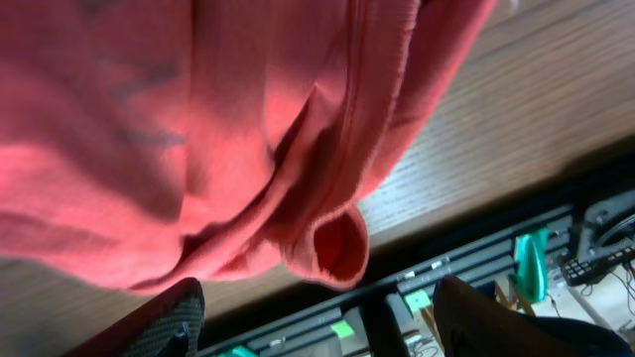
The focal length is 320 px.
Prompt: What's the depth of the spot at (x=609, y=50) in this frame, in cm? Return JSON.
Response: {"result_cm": 16.4}

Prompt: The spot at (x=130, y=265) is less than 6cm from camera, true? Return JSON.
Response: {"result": false}

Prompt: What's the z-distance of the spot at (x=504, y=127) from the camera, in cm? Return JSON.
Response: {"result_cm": 18.4}

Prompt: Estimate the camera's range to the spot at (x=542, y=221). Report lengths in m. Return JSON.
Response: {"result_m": 0.214}

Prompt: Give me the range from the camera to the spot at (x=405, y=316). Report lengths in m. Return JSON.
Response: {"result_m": 0.250}

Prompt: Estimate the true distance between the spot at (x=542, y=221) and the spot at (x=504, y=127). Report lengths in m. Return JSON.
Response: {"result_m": 0.078}

